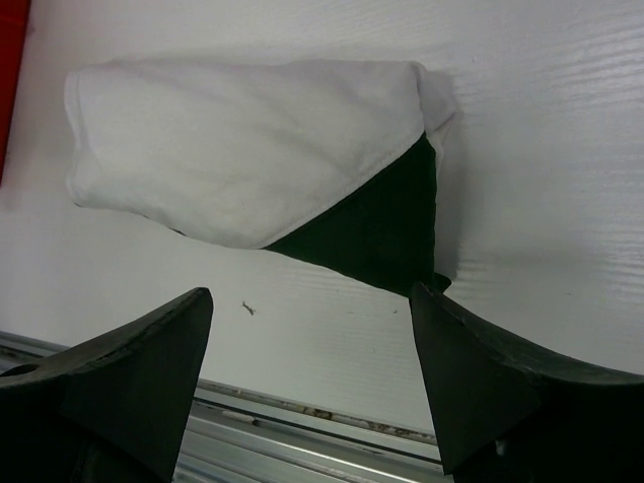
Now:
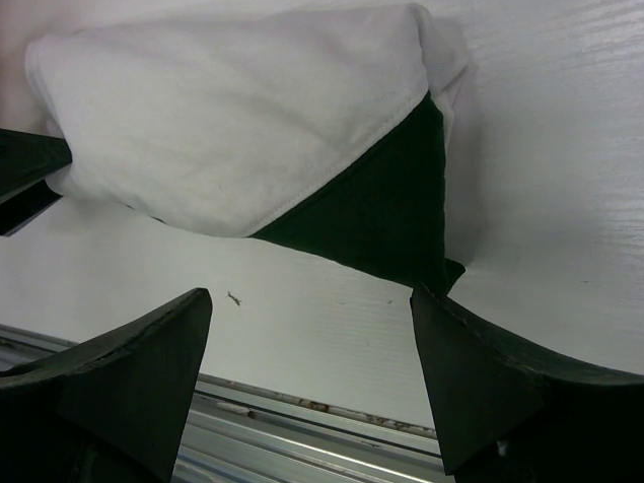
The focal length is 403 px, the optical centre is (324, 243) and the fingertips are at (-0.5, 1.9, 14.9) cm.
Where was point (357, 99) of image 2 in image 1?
[366, 136]
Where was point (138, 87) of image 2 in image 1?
[177, 114]
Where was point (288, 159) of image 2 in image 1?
[305, 182]
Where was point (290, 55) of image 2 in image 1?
[313, 95]
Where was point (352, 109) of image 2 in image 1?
[361, 143]
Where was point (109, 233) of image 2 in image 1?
[129, 244]
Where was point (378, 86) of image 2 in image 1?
[384, 126]
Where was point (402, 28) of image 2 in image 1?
[404, 81]
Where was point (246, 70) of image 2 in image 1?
[273, 106]
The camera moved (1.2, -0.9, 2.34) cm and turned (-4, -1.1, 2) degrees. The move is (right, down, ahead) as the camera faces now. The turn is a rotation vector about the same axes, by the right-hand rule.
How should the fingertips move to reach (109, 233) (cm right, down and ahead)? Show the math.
Match in image 1: (129, 244)
Lens distortion: small
With the camera's turn undone = (129, 244) rotated by (4, 1.1, -2) degrees = (138, 223)
Parallax in x = 138 - 109 = 29 px
Pixels from centre = 138 - 324 = -186 px
Depth = (focal length * move right - pixels from centre * move ahead) / parallax = (403 * 1.2 - (-186) * 2.34) / 29 = (483.6 - (-435.24)) / 29 = 918.84 / 29 = 31.7 cm
Right of the camera ~ -17.2 cm
Down from the camera ~ -0.8 cm
Offset = (right, down, depth) - fingertips = (-17.2, -0.8, 31.7) - (-0.5, 1.9, 14.9) = (-16.7, -2.7, 16.8) cm
If I closed now, would that point be between the fingertips? no
